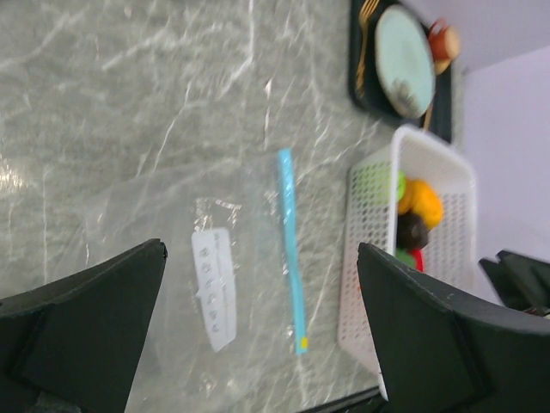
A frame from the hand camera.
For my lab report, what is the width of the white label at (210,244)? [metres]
about 0.039 metres
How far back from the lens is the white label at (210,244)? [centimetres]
about 34.7 centimetres
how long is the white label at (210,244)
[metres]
about 0.126 metres
